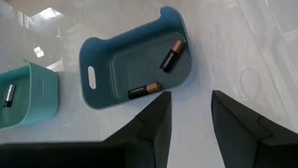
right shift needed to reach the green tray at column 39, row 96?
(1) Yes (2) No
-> 2
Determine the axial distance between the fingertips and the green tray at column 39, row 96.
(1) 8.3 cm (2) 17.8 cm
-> 2
